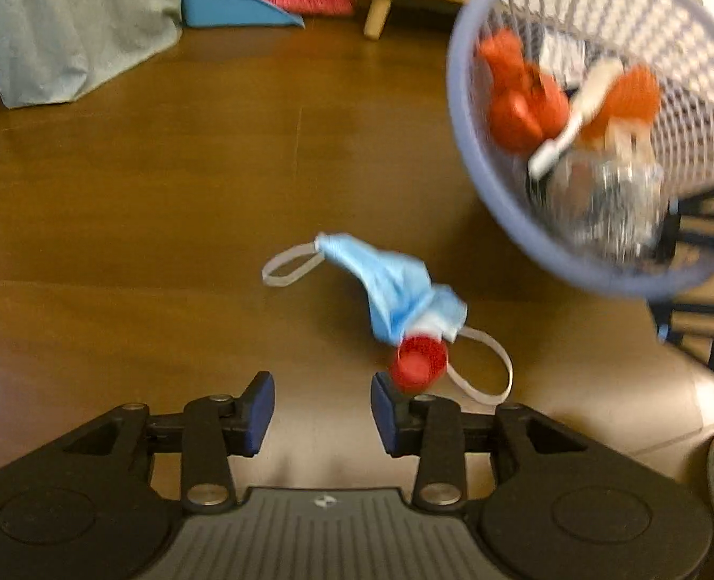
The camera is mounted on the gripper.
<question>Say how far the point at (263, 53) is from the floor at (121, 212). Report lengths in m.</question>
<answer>0.369</answer>
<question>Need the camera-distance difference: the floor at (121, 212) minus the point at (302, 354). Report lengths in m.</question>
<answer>0.051</answer>
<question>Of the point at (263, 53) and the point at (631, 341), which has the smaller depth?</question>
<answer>point at (631, 341)</answer>
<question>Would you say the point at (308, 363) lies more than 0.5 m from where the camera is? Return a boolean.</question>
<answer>false</answer>
